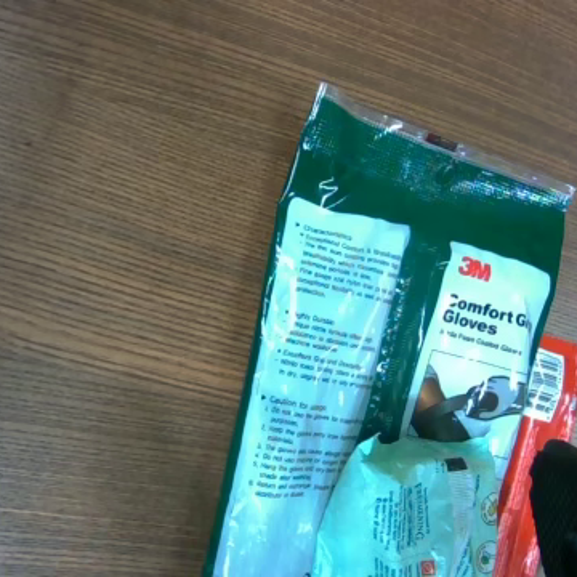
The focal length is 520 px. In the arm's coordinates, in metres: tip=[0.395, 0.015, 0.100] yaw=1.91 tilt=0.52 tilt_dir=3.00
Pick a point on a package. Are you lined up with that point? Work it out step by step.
Package: at (419, 234)
Where the gripper would land: (188, 376)
Offset right in the picture ≈ 0.091 m
Offset up in the picture ≈ 0.057 m
Picture right, in the arm's axes = (cos(yaw), sin(yaw)) = (cos(1.91), sin(1.91)) = (-0.333, 0.943)
Picture up, in the arm's axes = (-sin(yaw), cos(yaw)) = (-0.943, -0.333)
Move = offset right * picture right + offset up * picture up = 0.091 * (-0.333, 0.943) + 0.057 * (-0.943, -0.333) = (-0.084, 0.067) m
Target = tip + move = (0.395, 0.015) + (-0.084, 0.067) = (0.311, 0.082) m
Distance to move = sqrt((-0.084)^2 + 0.067^2) = 0.107 m
Lined up (within 0.02 m)? 0.107 >= 0.02, so no
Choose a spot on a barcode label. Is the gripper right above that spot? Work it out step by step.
Barcode label: at (547, 369)
Where the gripper would land: (188, 376)
Offset right in the picture ≈ 0.164 m
Offset up in the picture ≈ -0.002 m
Picture right, in the arm's axes = (cos(yaw), sin(yaw)) = (cos(1.91), sin(1.91)) = (-0.333, 0.943)
Picture up, in the arm's axes = (-sin(yaw), cos(yaw)) = (-0.943, -0.333)
Move = offset right * picture right + offset up * picture up = 0.164 * (-0.333, 0.943) + (-0.002) * (-0.943, -0.333) = (-0.053, 0.155) m
Target = tip + move = (0.395, 0.015) + (-0.053, 0.155) = (0.342, 0.170) m
Distance to move = sqrt((-0.053)^2 + 0.155^2) = 0.164 m
Lined up (within 0.02 m)? 0.164 >= 0.02, so no
